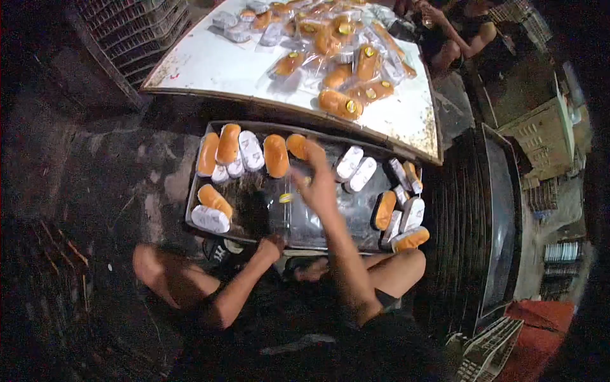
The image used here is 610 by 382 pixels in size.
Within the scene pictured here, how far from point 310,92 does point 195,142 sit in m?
0.55

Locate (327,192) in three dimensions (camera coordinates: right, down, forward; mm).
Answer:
(46, -6, 336)

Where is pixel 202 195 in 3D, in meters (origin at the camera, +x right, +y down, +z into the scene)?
(-0.320, -0.004, 0.581)

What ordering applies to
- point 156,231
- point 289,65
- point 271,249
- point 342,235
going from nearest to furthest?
point 342,235 → point 271,249 → point 289,65 → point 156,231

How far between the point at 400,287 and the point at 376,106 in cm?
59.5

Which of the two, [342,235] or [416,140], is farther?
[416,140]

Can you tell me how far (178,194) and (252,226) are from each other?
15.65 inches

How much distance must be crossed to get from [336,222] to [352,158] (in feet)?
1.24

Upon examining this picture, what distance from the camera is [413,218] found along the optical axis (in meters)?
0.61

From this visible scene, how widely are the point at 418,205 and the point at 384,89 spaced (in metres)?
0.43

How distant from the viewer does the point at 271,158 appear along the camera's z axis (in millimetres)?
622

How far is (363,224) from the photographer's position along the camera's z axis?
669 mm

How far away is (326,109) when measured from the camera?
542mm

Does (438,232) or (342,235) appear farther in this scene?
(438,232)

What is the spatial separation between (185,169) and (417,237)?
957 mm

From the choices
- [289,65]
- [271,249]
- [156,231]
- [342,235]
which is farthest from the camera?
[156,231]

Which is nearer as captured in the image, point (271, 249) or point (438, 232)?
point (271, 249)

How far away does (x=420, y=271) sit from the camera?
47.2cm

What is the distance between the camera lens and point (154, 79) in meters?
0.50

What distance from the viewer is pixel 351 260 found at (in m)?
0.33

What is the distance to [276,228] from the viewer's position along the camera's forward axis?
62.2cm

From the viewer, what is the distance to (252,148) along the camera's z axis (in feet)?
2.02

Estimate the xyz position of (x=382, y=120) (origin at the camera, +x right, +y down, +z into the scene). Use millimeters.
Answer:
(280, -261, 602)
